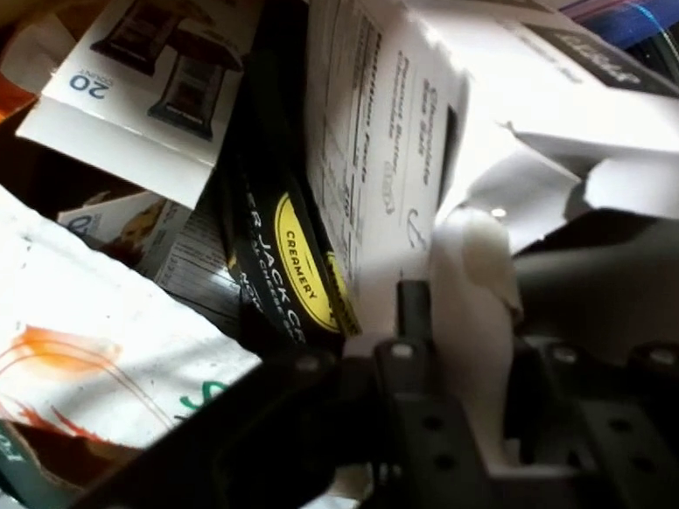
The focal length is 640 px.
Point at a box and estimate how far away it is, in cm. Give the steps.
Location: (134, 107)
Opposite edges: (84, 35), (232, 105)
Span in the image = √((232 − 84)² + (105 − 35)²) = 164 px
Actual span ≈ 8.4 cm
Depth = focal length × actual span / span in the image = 640 × 8.4 / 164 = 32.8 cm
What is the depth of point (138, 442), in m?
0.355
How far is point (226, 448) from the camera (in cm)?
9.8
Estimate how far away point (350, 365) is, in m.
0.127
